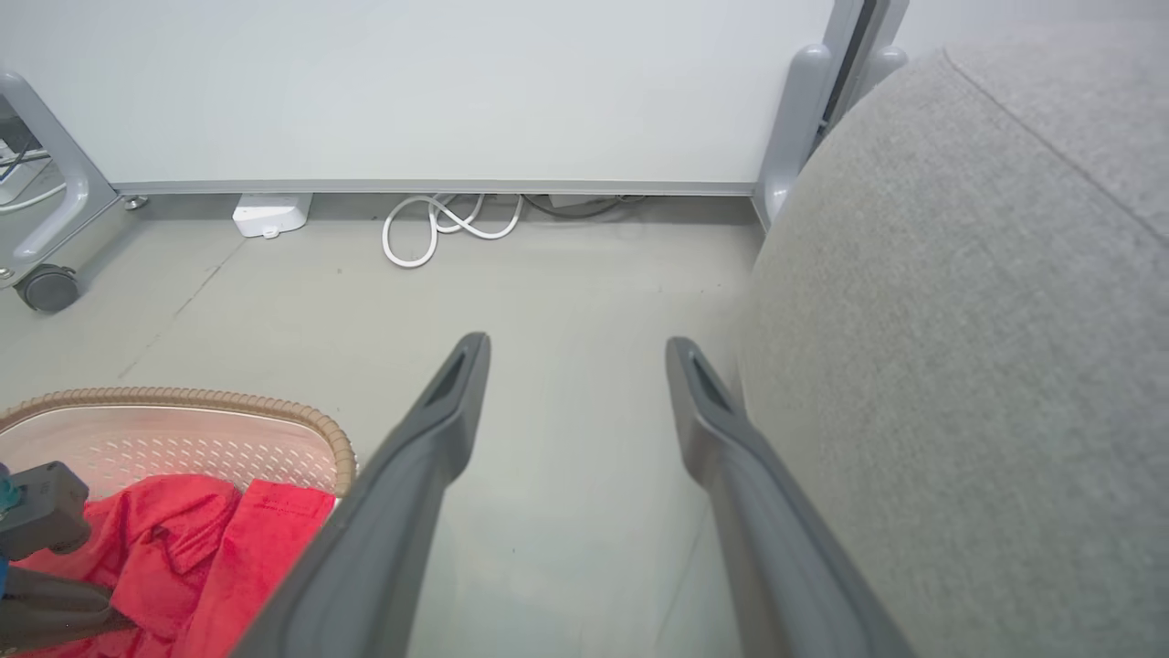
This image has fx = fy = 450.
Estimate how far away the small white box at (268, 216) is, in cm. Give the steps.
Real size ≈ 10.2 cm
Endpoints: (232, 217), (307, 216)
Apparent size = √((307 − 232)² + (217 − 216)²) = 75 px
Distance from the camera = focal length × real size ÷ apparent size = 450 × 10.2 ÷ 75 = 61.2 cm
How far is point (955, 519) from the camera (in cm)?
12.2
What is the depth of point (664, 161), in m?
0.554
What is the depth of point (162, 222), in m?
0.685
